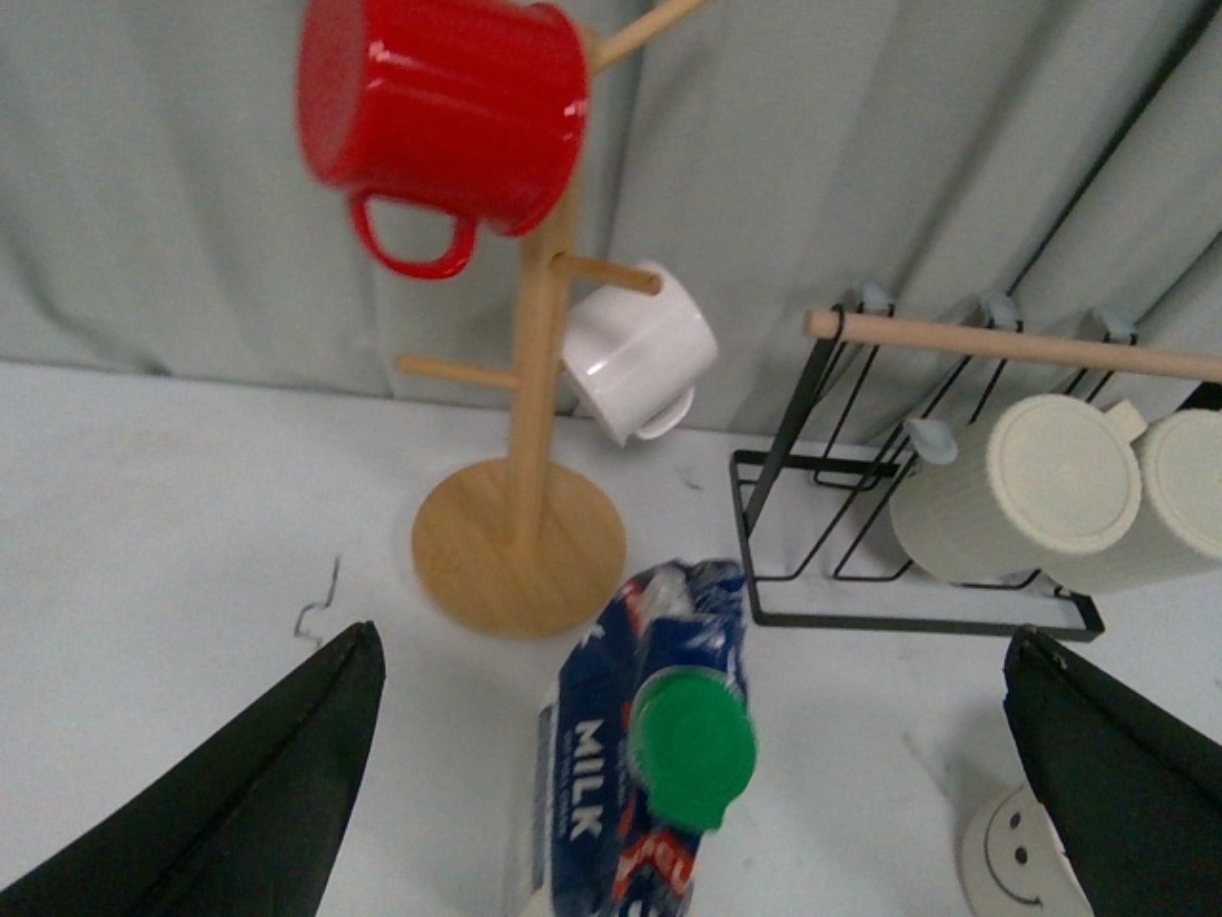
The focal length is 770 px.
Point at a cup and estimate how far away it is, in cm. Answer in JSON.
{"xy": [443, 106], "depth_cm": 21.4}
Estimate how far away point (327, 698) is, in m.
0.082
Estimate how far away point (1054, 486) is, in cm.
33.8
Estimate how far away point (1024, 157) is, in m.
0.361
